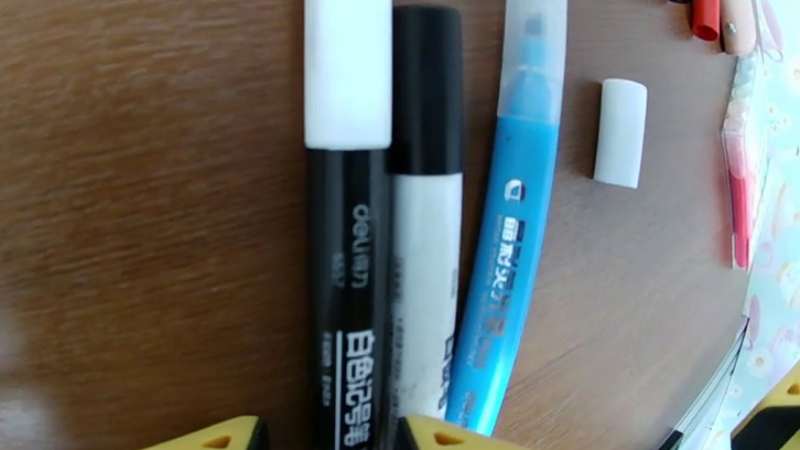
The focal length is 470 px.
blue pen (x, y): (509,247)
black pen pixel: (348,292)
the loose white cap located at (620,134) height off gripper centerline, wrist view: up 5 cm
left or right from the fingertips to the white pen located at (426,238): right
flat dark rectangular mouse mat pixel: not found
